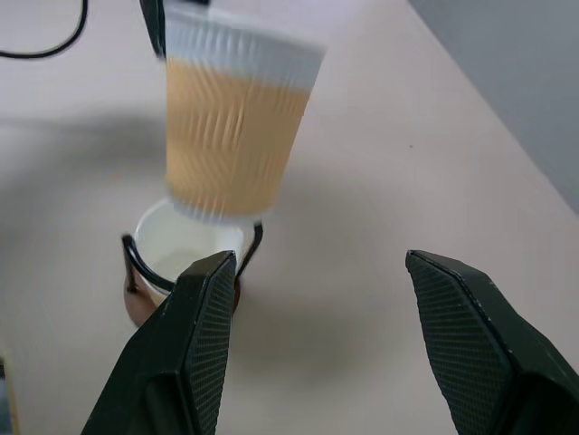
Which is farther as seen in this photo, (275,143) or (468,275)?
(275,143)

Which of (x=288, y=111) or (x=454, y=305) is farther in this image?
(x=288, y=111)

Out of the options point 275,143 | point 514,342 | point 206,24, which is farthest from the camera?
point 275,143

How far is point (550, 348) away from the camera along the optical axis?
62 millimetres

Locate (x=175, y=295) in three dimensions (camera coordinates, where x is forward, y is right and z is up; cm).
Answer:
(7.3, -2.3, -1.6)

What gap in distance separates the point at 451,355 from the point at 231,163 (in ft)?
0.375

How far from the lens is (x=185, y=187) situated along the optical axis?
0.549 feet

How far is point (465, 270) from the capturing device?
80 mm

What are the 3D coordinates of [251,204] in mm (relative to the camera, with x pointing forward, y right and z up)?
(174, -16, 7)

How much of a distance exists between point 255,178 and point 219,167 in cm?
1.8

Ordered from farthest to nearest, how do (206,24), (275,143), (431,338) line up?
(275,143), (206,24), (431,338)

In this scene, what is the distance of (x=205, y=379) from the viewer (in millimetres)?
68

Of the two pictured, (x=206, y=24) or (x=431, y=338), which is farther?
(x=206, y=24)

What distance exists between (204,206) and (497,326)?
0.437 ft

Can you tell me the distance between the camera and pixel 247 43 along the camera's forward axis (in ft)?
0.430

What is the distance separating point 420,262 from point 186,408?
0.219 feet

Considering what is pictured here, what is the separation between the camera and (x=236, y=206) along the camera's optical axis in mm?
171

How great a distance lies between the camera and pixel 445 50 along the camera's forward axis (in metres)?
0.739

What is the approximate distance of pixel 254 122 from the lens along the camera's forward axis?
5.86 inches

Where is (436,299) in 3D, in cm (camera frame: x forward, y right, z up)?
(8.5, 3.7, -2.0)

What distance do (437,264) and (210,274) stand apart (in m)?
0.054

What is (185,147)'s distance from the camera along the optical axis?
0.517ft
